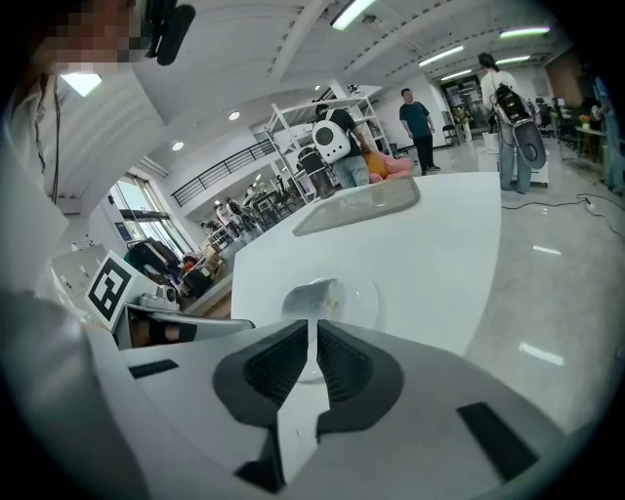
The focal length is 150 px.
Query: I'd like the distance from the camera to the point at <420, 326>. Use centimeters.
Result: About 10.0 cm from the camera.
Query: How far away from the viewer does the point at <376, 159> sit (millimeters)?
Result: 1745 mm.
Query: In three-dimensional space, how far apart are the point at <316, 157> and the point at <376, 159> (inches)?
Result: Somewhere around 64.1 in.
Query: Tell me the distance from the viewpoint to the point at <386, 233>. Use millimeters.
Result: 232 mm from the camera.
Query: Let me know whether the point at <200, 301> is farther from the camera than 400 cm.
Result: No
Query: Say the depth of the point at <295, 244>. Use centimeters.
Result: The depth is 40.3 cm.
